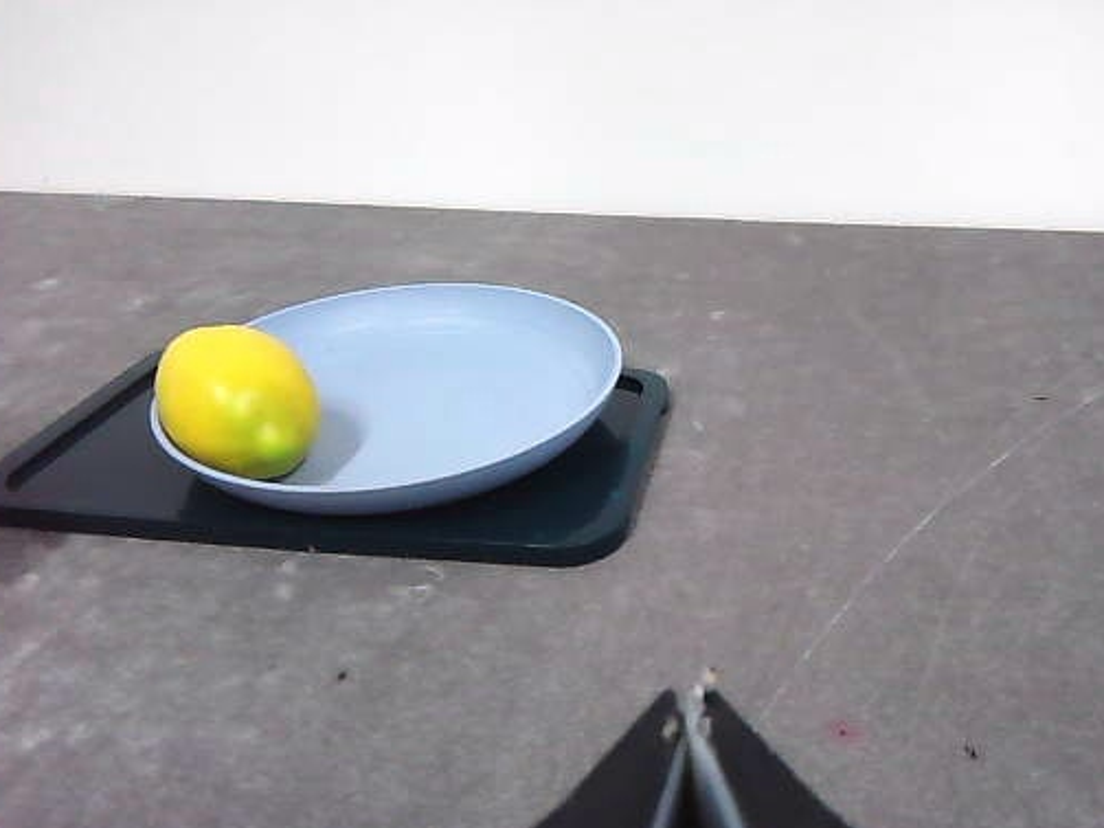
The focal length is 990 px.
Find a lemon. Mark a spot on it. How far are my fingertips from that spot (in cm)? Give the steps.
Where the fingertips would meet: pixel (688, 715), depth: about 13.4 cm
Lemon: pixel (235, 394), depth: about 38.0 cm
Forward = object depth - fingertip depth = 38.0 - 13.4 = 24.6 cm
Right of the fingertips: about -17.3 cm
Down from the fingertips: about -7.6 cm
Total distance = sqrt(forward^2 + right^2 + down^2) = sqrt(24.6^2 + (-17.3)^2 + (-7.6)^2) = 31.0 cm
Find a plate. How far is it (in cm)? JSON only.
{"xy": [455, 385], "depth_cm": 47.5}
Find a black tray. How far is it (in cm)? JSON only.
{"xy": [93, 473], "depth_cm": 41.8}
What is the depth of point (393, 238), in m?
0.708
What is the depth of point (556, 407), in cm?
44.9
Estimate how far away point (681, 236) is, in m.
0.715
